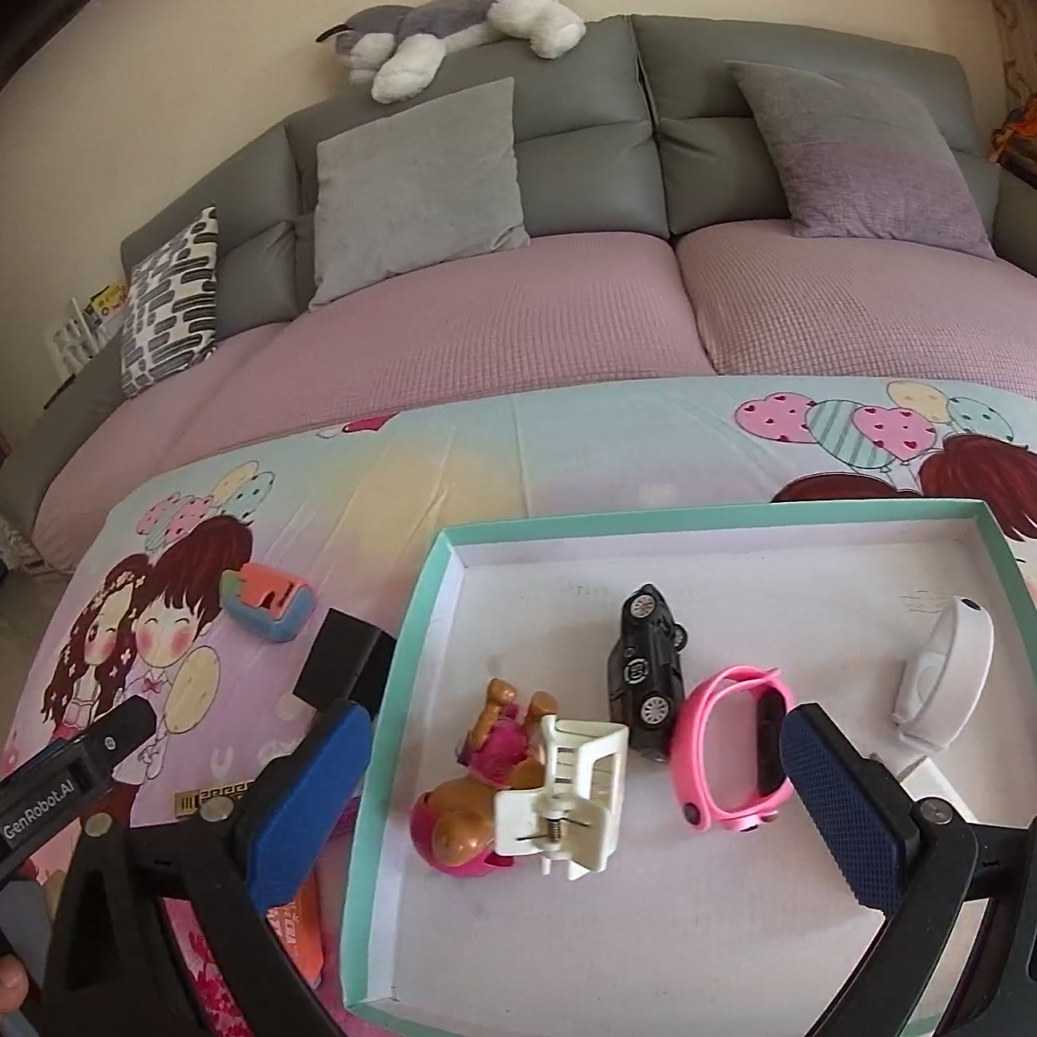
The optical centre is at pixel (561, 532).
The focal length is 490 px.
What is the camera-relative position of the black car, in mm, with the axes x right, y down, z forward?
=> [28, 43, 176]
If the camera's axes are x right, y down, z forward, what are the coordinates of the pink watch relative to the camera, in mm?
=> [65, 72, 182]
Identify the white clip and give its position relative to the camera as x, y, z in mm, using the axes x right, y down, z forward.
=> [0, 70, 142]
